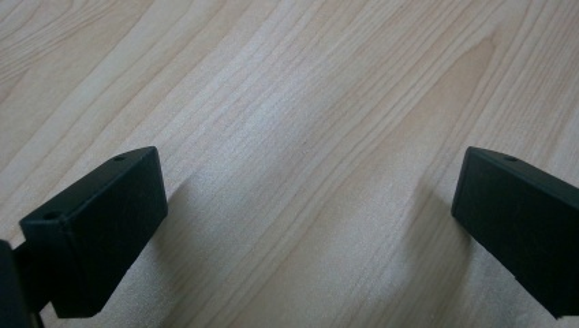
Query: How far would I have to move to get from the surface at (374,18) to the surface at (301,256) in a straight line? Roughly is fine.
Result: 10 centimeters.
Query: Tell me the distance from the viewpoint to the surface at (374,18). Roughly is fine.
Result: 13 centimeters.
Query: What is the depth value of the surface at (268,313)? Roughly is fine.
Result: 8 centimeters.
